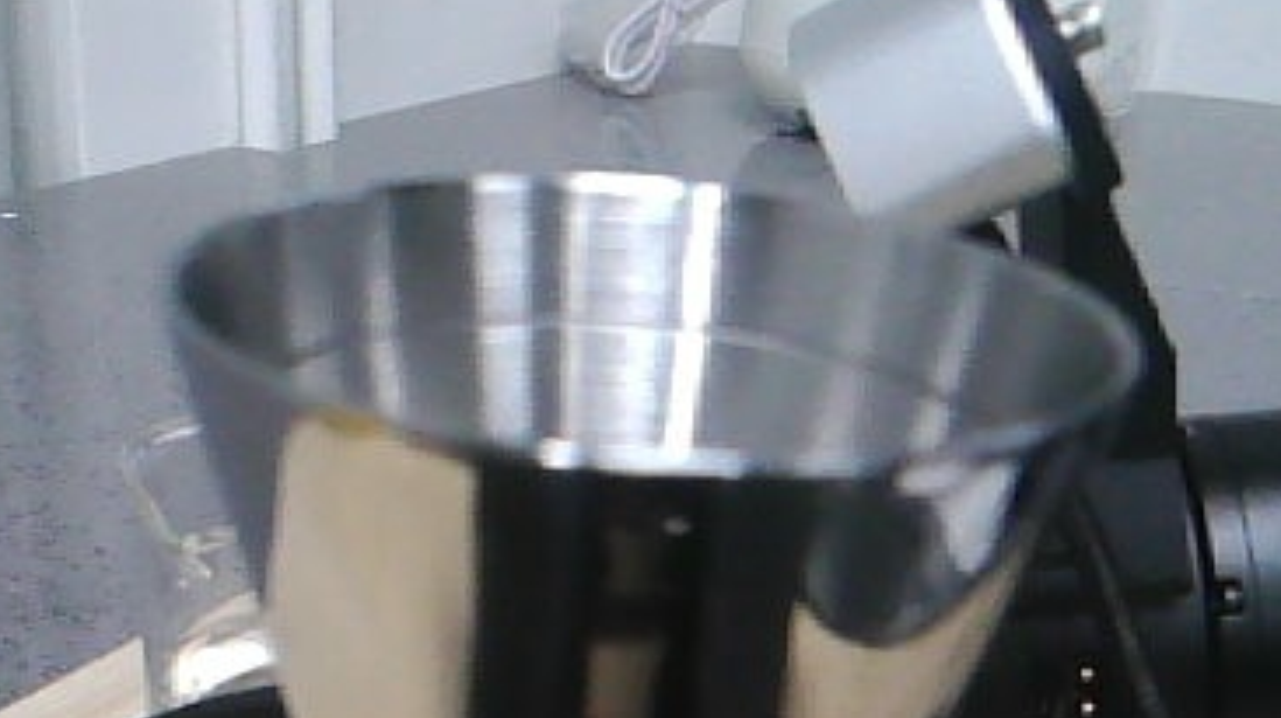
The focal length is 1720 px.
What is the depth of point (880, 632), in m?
0.070
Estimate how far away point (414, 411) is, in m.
0.098
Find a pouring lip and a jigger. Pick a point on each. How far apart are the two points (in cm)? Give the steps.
Pouring lip: pixel (575, 457), depth ≈ 6.3 cm
Jigger: pixel (635, 488), depth ≈ 6.3 cm
Offset in the image plane ≈ 0.2 cm
Depth offset = 6.3 - 6.3 = 0.0 cm
Total distance = √(offset in the image plane² + depth offset²) = √(0.2² + 0.0²) = 0.2 cm
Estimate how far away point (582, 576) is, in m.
0.066
